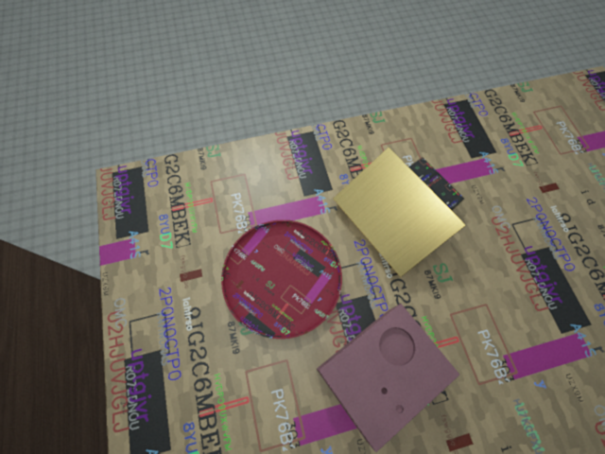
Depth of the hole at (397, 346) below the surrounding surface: 7 mm
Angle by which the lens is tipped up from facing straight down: 21 deg
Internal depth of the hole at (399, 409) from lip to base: 4 mm
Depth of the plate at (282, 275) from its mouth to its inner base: 11 mm
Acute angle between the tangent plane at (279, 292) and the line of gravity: 90 deg
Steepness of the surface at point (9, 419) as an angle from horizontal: 90 deg
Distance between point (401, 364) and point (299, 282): 161 mm
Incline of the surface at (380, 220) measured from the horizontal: 28 deg
